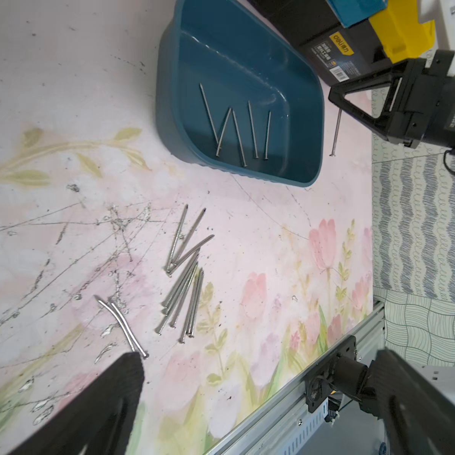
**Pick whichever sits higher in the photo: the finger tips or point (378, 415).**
the finger tips

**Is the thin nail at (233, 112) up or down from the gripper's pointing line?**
up

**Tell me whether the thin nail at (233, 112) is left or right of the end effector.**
left

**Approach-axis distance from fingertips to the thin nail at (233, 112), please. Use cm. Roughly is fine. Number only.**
31

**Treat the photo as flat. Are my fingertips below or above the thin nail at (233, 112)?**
below

